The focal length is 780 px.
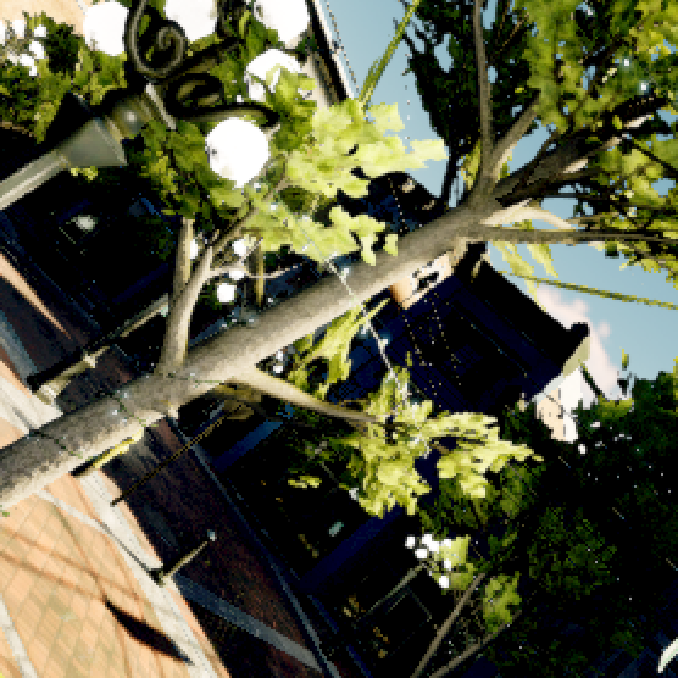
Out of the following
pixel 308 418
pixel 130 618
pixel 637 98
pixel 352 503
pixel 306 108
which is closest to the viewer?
pixel 306 108

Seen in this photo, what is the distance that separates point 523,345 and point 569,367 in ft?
5.72

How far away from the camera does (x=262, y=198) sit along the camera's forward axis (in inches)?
153

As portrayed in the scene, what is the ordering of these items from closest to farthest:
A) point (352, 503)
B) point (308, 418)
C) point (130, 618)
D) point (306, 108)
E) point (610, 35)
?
point (306, 108)
point (610, 35)
point (308, 418)
point (130, 618)
point (352, 503)

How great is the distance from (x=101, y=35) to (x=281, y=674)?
39.5 ft

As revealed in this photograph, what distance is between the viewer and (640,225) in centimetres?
464

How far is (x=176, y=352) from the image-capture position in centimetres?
495

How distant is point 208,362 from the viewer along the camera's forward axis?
16.6 feet

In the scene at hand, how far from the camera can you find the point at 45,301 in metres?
20.4

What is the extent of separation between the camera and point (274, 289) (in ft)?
96.6

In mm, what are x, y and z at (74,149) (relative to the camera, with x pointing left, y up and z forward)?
(1075, 811, 3487)

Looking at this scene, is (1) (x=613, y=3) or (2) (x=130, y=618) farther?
(2) (x=130, y=618)

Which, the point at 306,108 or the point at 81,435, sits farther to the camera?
the point at 81,435

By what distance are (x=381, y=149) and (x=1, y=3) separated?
25.5 metres

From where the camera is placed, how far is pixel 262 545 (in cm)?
2191

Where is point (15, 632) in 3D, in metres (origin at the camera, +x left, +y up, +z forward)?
(2.30, -2.15, 6.40)

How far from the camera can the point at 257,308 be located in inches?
210

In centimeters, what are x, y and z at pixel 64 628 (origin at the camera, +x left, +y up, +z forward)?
(223, -242, 724)

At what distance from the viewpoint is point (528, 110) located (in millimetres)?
4626

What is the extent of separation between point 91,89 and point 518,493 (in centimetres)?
1352

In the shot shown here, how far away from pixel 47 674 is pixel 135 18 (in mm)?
5061

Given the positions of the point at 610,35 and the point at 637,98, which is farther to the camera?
the point at 637,98

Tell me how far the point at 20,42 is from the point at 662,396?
17.0 metres
